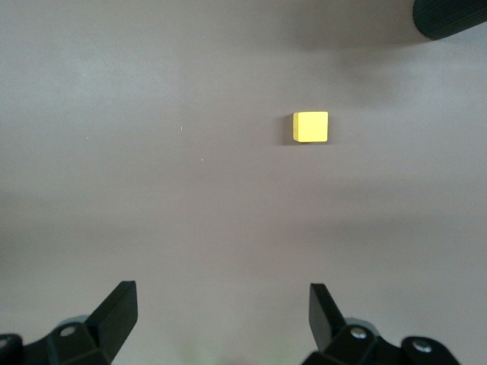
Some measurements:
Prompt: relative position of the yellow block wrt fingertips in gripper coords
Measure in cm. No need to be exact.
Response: Right: 12 centimetres; up: 12 centimetres; forward: 34 centimetres

